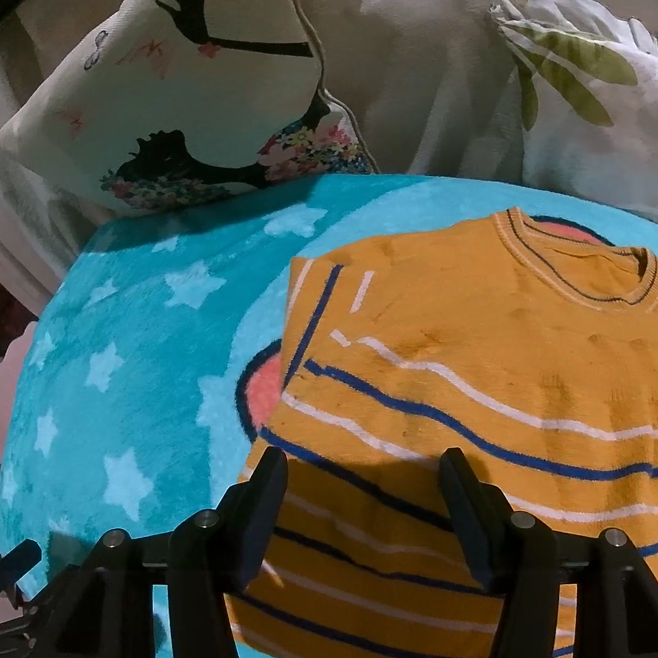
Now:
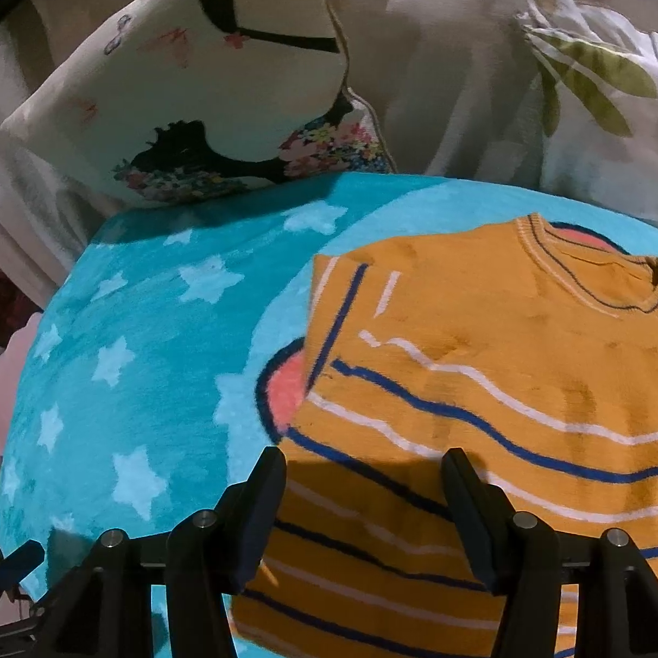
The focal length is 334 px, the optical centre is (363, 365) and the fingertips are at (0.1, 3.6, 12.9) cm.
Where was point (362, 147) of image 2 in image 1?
[342, 149]
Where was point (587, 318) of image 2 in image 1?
[569, 312]
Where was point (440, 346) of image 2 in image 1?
[411, 344]
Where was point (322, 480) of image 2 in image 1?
[296, 479]
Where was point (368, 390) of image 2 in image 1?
[338, 389]
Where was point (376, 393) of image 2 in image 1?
[346, 392]
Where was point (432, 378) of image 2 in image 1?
[402, 376]
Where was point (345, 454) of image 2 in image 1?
[315, 454]
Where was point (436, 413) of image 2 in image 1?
[406, 412]
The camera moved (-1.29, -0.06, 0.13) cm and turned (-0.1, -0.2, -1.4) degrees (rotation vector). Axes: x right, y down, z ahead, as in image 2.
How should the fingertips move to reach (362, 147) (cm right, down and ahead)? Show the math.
In image 1: (342, 149)
Lens distortion: too large to triangulate
Depth ~ 25.9 cm
Right of the camera ~ 0.0 cm
Down from the camera ~ -20.0 cm
From the fingertips = (right, down, depth) - fingertips = (0.0, -20.0, 25.9) - (0.1, 3.6, 12.9) = (-0.1, -23.6, 13.0) cm
Would closing now pinch that exact spot? no
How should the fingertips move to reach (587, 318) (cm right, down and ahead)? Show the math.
In image 1: (569, 312)
Lens distortion: too large to triangulate
Depth ~ 16.4 cm
Right of the camera ~ 13.3 cm
Down from the camera ~ -2.8 cm
From the fingertips = (right, down, depth) - fingertips = (13.3, -2.8, 16.4) - (0.1, 3.6, 12.9) = (13.2, -6.4, 3.5) cm
Would closing now pinch that exact spot? no
